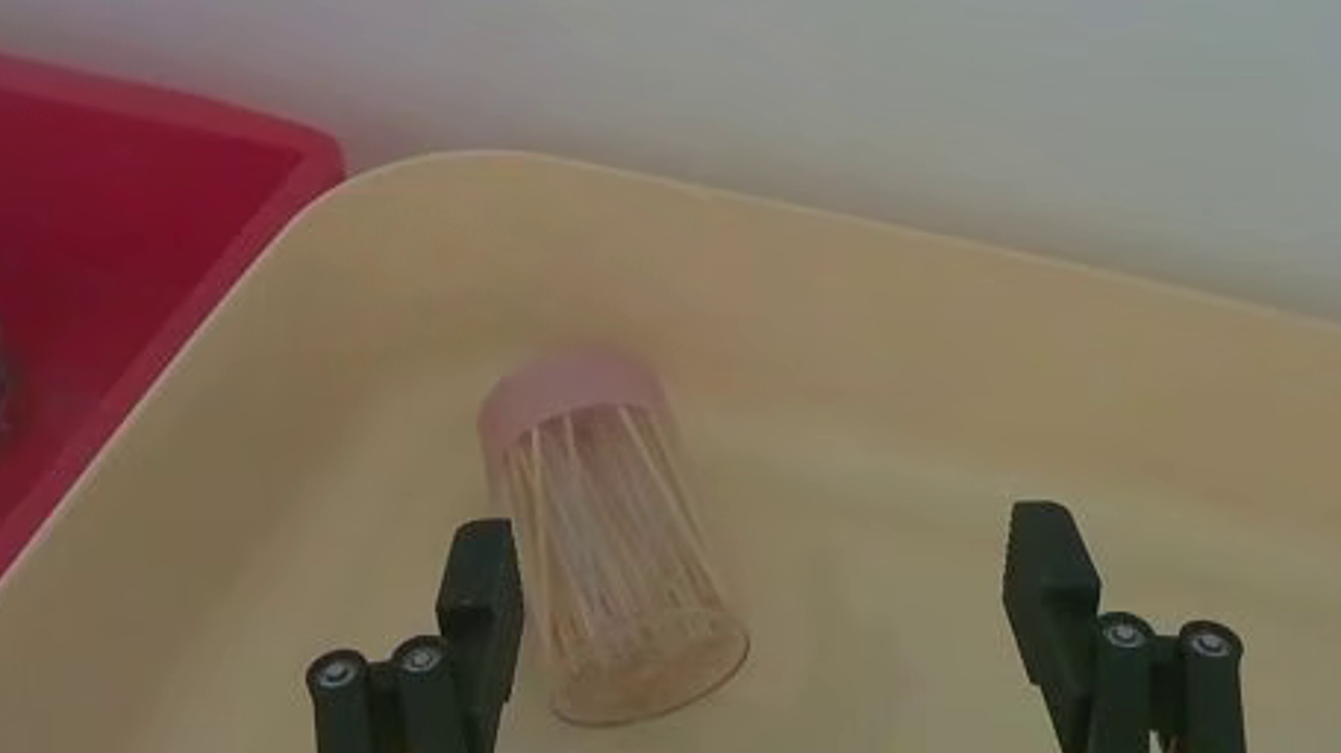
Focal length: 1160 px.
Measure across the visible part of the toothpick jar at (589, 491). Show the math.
Physical span ~ 9.4 cm
Opposite edges: (544, 354), (664, 714)
Span in the image = sqrt((664 - 544)**2 + (714 - 354)**2) = 379 px
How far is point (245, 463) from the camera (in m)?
0.270
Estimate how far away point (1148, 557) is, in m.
0.328
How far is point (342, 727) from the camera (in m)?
0.141
